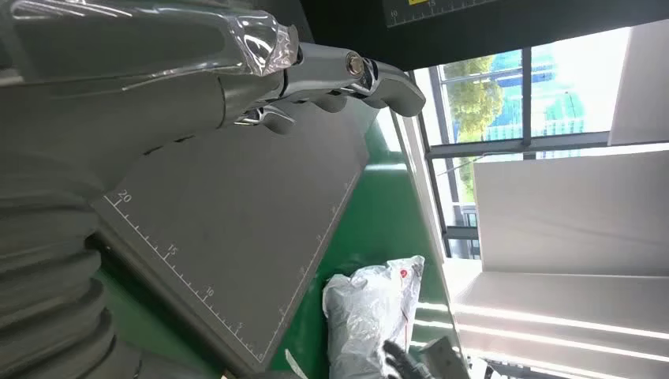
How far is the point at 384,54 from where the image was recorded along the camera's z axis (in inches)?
14.90
